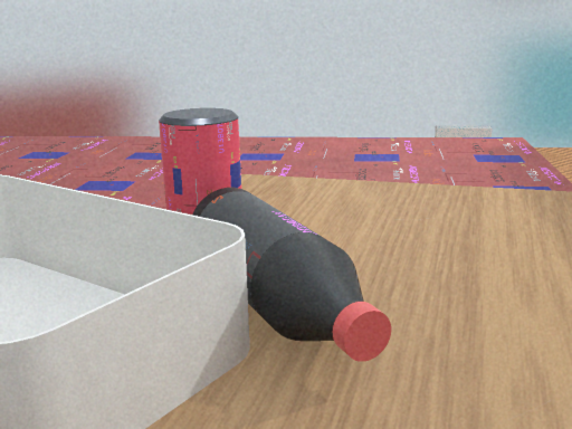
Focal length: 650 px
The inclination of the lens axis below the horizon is 18°.
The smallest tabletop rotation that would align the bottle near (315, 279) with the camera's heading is 25°.
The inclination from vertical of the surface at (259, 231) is 63°.
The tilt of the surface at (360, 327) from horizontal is 90°.
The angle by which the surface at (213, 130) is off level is 89°.
